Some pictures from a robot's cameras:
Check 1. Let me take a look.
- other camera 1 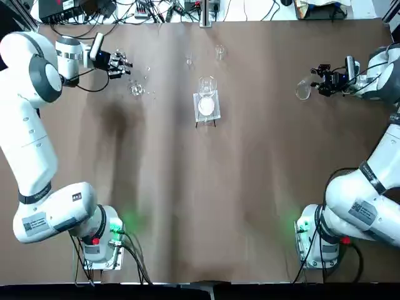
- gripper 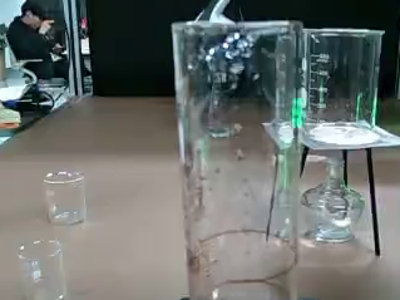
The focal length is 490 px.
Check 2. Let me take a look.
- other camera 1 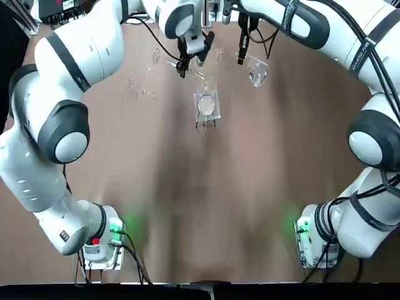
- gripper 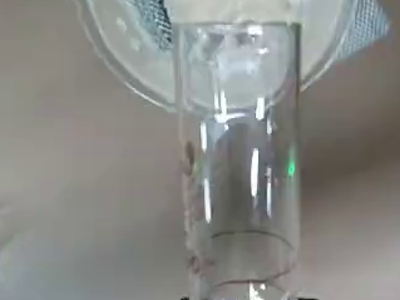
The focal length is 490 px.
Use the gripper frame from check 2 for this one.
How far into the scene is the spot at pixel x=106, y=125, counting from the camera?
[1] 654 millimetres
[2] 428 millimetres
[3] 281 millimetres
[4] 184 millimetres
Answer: 2
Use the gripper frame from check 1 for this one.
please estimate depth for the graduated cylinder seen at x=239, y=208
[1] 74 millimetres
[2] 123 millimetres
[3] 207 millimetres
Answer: 2
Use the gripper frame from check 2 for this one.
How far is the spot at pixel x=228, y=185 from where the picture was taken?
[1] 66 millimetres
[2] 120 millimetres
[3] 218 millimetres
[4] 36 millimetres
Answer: 2
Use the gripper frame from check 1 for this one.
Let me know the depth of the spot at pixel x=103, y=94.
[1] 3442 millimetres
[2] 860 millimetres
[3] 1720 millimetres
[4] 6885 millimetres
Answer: 3
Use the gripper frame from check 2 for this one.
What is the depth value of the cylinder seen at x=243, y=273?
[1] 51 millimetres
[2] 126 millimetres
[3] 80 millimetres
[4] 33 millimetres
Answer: 2
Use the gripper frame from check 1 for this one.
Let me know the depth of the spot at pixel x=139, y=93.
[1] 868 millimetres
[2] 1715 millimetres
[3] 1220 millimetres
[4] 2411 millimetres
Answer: 2
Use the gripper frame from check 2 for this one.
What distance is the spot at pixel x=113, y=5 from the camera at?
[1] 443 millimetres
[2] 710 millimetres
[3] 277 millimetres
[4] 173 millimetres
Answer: 3
